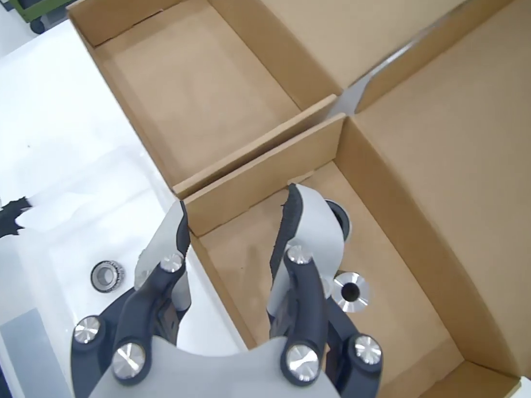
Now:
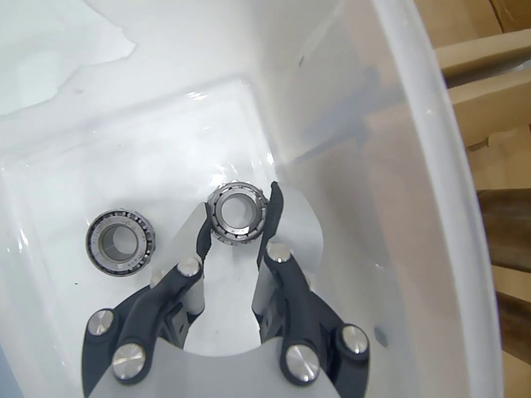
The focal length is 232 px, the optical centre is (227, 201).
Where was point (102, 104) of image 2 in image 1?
[93, 212]
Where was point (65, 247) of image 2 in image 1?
[82, 285]
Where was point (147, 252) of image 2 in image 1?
[118, 278]
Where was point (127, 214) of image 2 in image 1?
[107, 262]
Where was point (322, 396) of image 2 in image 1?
on the gripper
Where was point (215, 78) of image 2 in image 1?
[143, 188]
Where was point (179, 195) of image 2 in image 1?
[133, 248]
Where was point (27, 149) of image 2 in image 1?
[61, 240]
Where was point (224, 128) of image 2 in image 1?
[150, 211]
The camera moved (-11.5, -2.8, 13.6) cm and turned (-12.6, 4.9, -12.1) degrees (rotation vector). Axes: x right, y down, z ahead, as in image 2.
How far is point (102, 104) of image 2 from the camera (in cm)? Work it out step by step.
Same point in image 1: (93, 212)
Lens distortion: small
With the camera's turn undone = (93, 212) rotated by (12.6, -4.9, 12.1) degrees = (67, 127)
Parallax in x = 67 - 102 = -35 px
Pixels from centre = 67 - 227 = -160 px
Depth = (focal length · move right - pixels from centre · move ahead) / parallax = (232 · (-11.5) - (-160) · 13.6) / (-35) = (-2668 - (-2176)) / (-35) = -492 / (-35) = 14.1 cm
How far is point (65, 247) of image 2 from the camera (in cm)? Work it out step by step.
Same point in image 1: (82, 285)
Lens distortion: small
With the camera's turn undone = (82, 285) rotated by (12.6, -4.9, 12.1) degrees = (50, 200)
Parallax in y = 200 - 247 = -47 px
Pixels from centre = 200 - 201 = -1 px
Depth = (focal length · move down - pixels from centre · move ahead) / parallax = (232 · (-2.8) - (-1) · 13.6) / (-47) = (-649.6 - (-13.6)) / (-47) = -636 / (-47) = 13.5 cm
